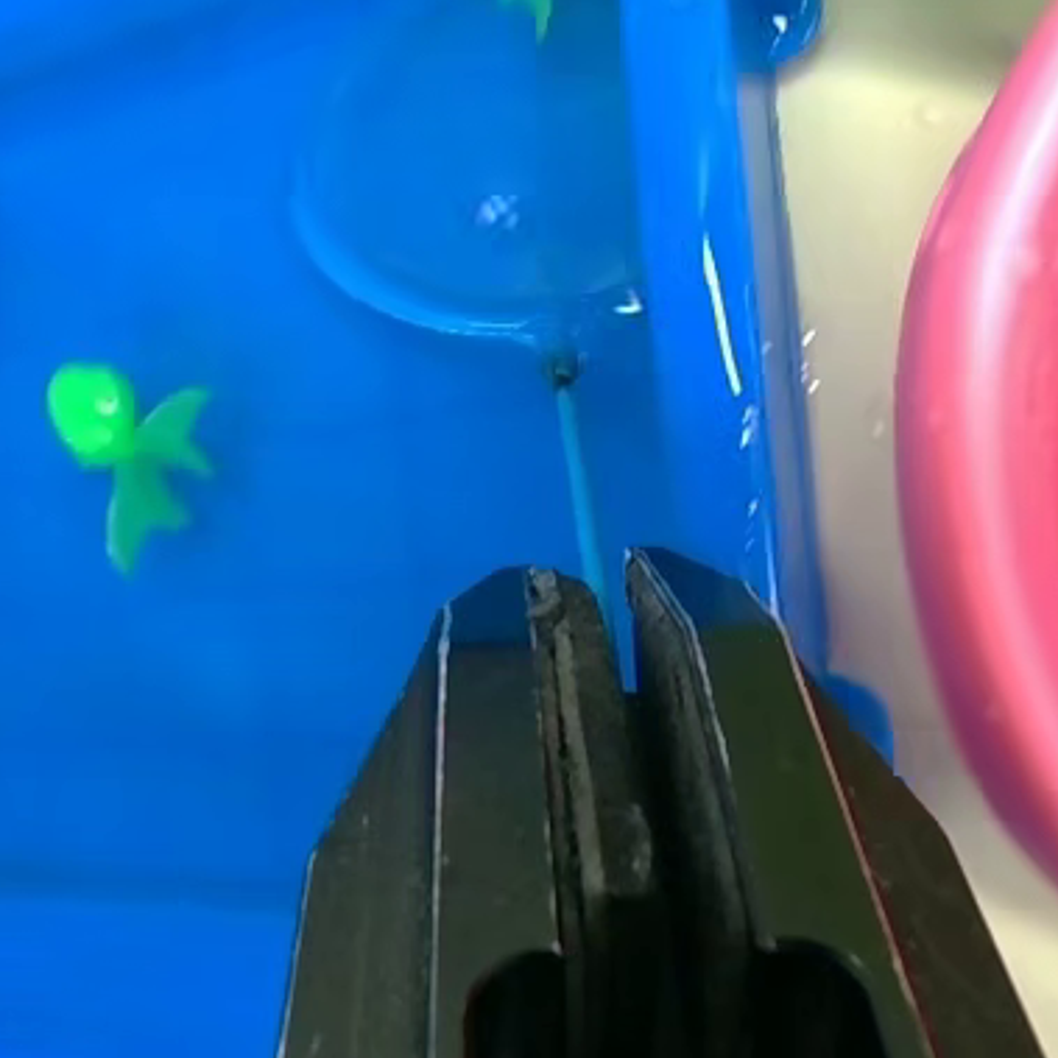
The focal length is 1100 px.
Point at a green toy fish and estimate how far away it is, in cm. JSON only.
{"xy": [93, 408], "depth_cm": 19.0}
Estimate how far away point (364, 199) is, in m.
0.176
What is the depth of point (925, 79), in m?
0.161
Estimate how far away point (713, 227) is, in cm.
10.2
